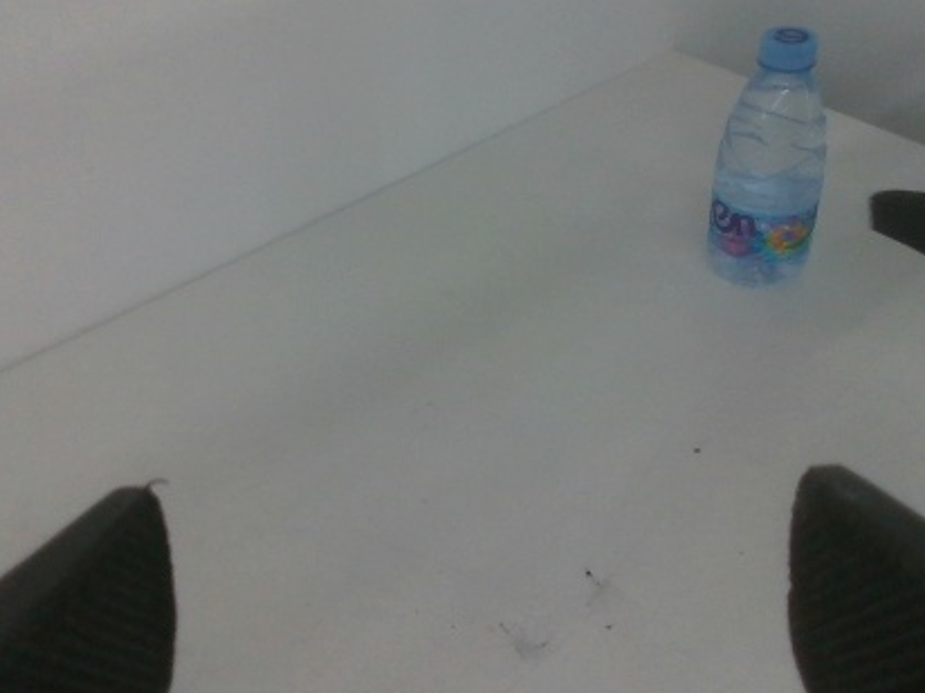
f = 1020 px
From end to end, how long is the bottle? (Unit: centimeters) Answer in JSON. -> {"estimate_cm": 16.5}
In the real world, how wide is the bottle? (Unit: centimeters) Answer in JSON. -> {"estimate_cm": 6.2}
At what distance from the camera does the bottle appear? (Unit: centimeters) Answer in JSON. -> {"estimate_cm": 59.4}
